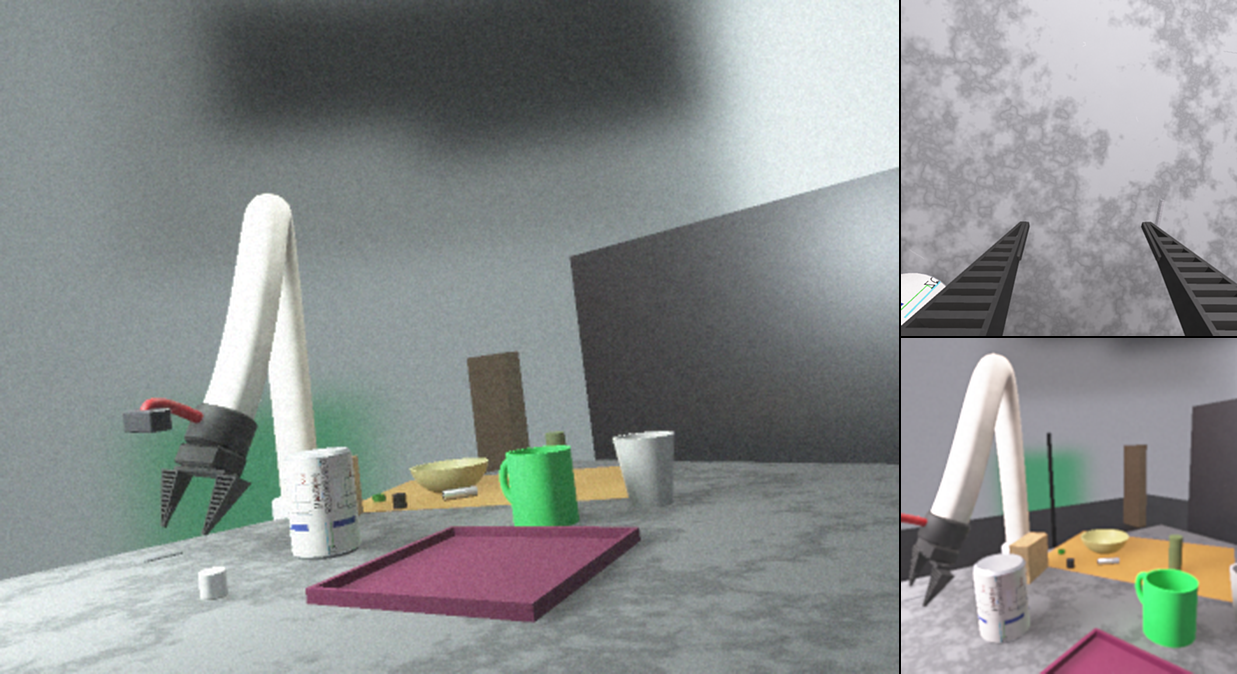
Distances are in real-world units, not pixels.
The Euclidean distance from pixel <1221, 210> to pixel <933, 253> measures 262mm.
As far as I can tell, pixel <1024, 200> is 150mm from the camera.
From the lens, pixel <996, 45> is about 144mm away.
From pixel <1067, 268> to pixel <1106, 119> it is 138mm.
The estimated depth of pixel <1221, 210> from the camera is 162mm.
